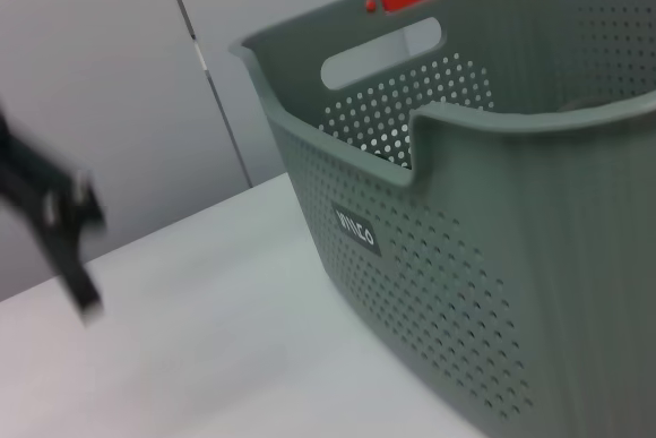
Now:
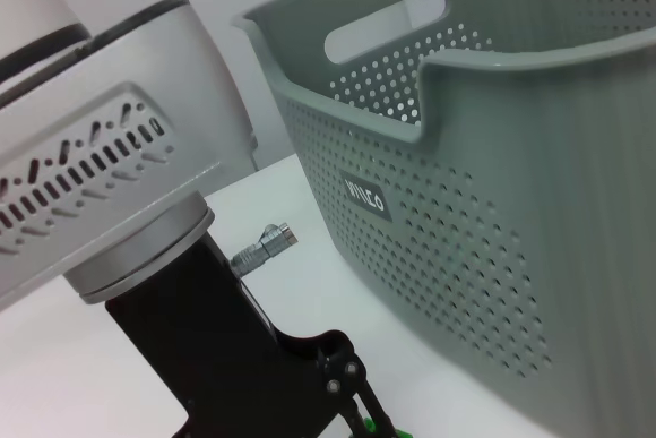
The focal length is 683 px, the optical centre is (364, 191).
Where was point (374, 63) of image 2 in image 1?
[370, 90]
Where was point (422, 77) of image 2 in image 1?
[413, 125]
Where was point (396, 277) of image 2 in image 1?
[384, 309]
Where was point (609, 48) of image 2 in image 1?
[593, 116]
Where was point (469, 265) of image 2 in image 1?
[456, 306]
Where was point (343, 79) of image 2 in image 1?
[338, 105]
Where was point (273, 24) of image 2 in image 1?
[270, 51]
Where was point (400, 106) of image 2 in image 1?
[394, 133]
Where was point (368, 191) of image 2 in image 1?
[358, 225]
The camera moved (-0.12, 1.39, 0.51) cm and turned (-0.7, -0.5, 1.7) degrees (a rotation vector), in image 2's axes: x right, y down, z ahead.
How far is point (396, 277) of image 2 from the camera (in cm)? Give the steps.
Same point in image 1: (384, 309)
Lens distortion: small
Without the rotation = (384, 309) rotated by (0.7, 0.5, -1.7) degrees = (393, 300)
Parallax in y = 300 − 277 = 23 px
Pixels from centre = 300 − 191 = 109 px
Depth = (focal length × move down − pixels from centre × move ahead) ÷ parallax = (683 × 1.39 − 109 × 0.51) ÷ 23 = (949.37 − 55.59) ÷ 23 = 893.78 ÷ 23 = 38.9 cm
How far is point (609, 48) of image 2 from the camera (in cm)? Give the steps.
Same point in image 1: (593, 116)
Lens distortion: small
Without the rotation = (593, 116) rotated by (0.7, 0.5, -1.7) degrees = (598, 100)
Parallax in y = 100 − 48 = 52 px
Pixels from centre = 100 − 191 = -91 px
Depth = (focal length × move down − pixels from centre × move ahead) ÷ parallax = (683 × 1.39 − (-91) × 0.51) ÷ 52 = (949.37 − (-46.41)) ÷ 52 = 995.78 ÷ 52 = 19.1 cm
